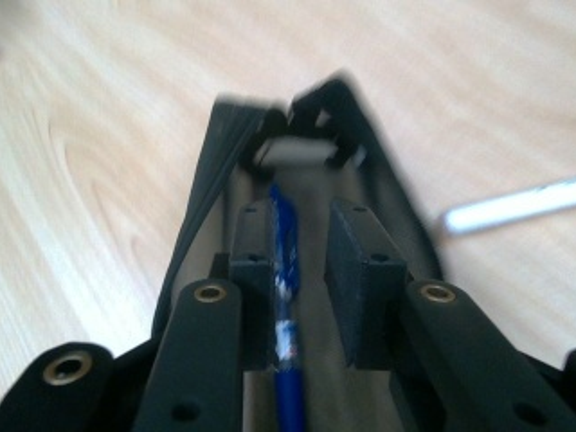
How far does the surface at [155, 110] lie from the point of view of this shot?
About 25.1 cm
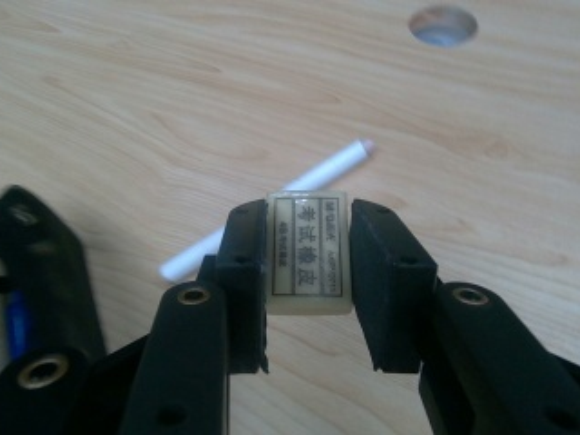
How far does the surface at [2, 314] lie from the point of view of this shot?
About 21.5 cm
